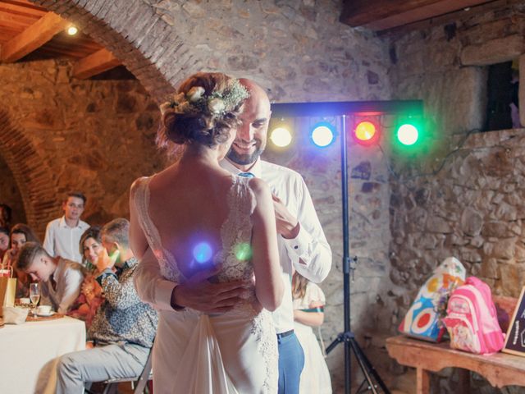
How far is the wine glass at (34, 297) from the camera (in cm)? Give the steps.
Edge pixels: (34, 282), (34, 316)
True span ≈ 20.6 cm
Apparent span = 316 - 282 = 34 px
Focal length ≈ 620 px
Distance = focal length * true span / apparent span = 620 * 20.6 / 34 = 375.6 cm
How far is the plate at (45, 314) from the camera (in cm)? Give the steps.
Edge pixels: (34, 313), (55, 313)
True span ≈ 13.0 cm
Apparent span = 55 - 34 = 21 px
Distance = focal length * true span / apparent span = 620 * 13.0 / 21 = 383.8 cm
